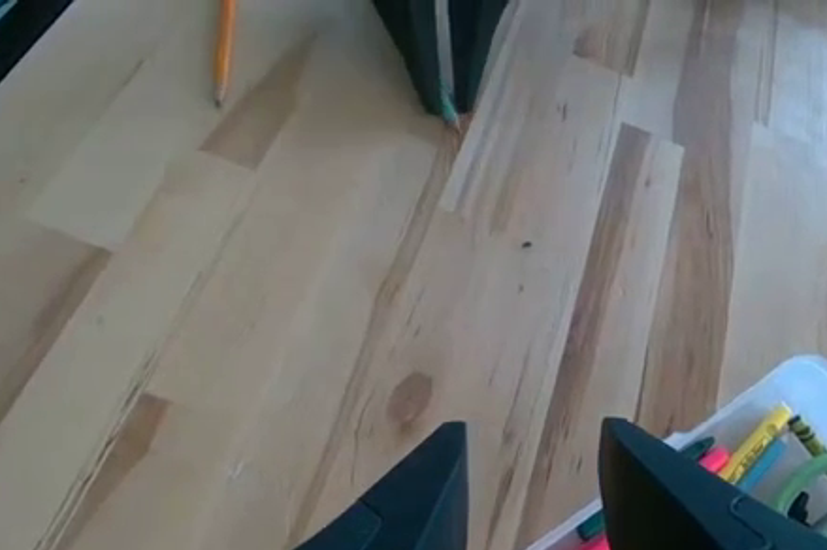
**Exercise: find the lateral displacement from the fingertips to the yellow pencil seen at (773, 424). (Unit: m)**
Just about 0.142 m right.

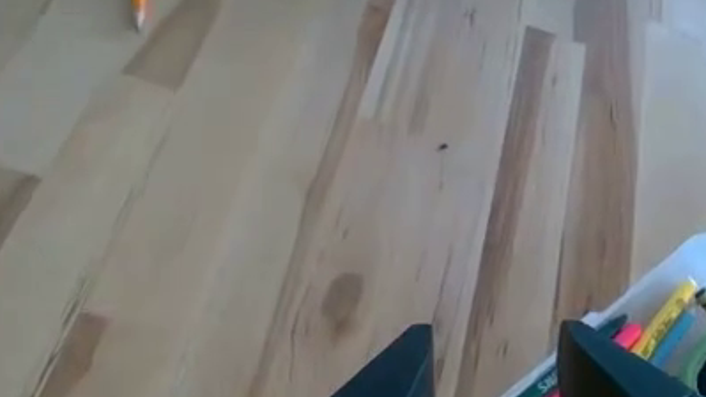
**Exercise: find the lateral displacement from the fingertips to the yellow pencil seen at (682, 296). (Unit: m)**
Just about 0.123 m right.

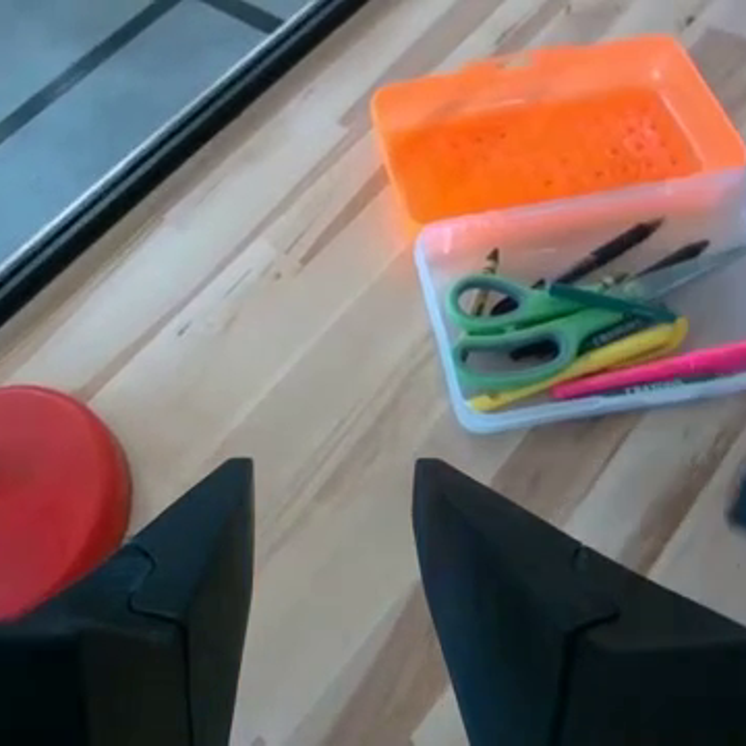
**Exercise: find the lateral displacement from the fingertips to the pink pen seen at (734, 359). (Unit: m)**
Just about 0.243 m right.

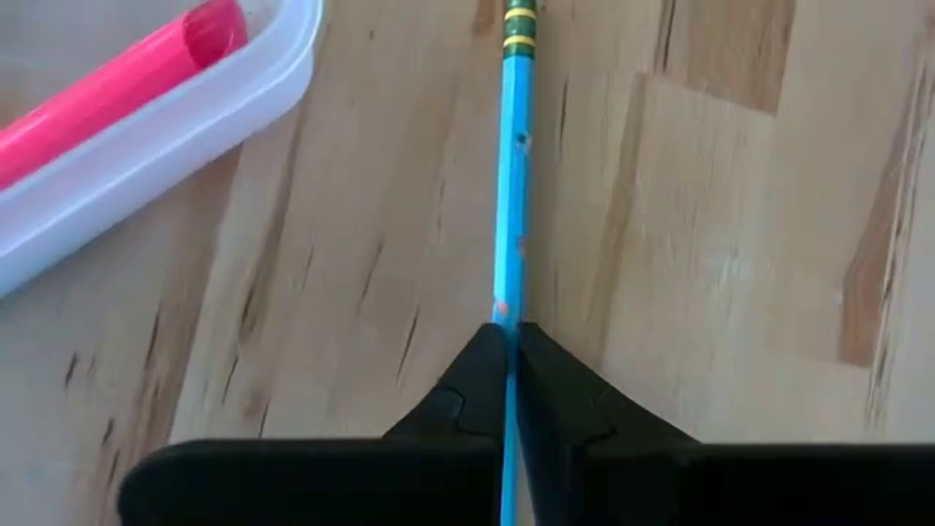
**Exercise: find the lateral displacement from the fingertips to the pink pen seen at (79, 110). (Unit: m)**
Just about 0.076 m left.

